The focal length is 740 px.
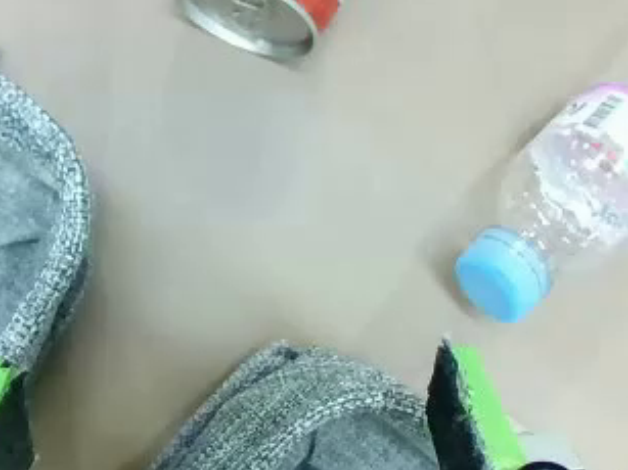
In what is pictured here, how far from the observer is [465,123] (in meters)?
0.296

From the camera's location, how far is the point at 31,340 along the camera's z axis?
155 mm

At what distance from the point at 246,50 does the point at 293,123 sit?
0.108 ft

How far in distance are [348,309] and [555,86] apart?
13.4 cm

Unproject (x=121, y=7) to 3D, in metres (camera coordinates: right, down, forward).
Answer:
(-0.070, -0.084, 0.259)

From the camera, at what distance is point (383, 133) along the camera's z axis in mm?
286

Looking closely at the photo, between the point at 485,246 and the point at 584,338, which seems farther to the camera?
the point at 584,338

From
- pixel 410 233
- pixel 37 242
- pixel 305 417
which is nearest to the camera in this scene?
pixel 305 417

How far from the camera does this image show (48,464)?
0.244 m

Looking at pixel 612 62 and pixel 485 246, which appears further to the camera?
pixel 612 62

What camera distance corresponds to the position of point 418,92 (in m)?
0.291

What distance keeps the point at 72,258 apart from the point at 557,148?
185 mm

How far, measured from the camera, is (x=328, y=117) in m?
0.280

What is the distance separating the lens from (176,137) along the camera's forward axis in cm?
26.3

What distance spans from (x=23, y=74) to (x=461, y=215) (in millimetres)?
176

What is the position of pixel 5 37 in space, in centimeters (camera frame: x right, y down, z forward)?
(-11.1, -7.1, 24.6)

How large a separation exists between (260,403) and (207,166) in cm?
10.5

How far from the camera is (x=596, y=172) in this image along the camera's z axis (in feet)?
0.840

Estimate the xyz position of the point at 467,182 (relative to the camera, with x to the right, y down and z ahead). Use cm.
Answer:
(6.2, -2.0, 29.5)

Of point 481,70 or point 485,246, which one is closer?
point 485,246

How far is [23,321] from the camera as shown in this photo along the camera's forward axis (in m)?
0.154

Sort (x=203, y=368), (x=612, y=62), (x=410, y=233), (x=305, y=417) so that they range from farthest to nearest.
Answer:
(x=612, y=62) > (x=410, y=233) > (x=203, y=368) > (x=305, y=417)

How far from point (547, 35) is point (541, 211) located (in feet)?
0.311
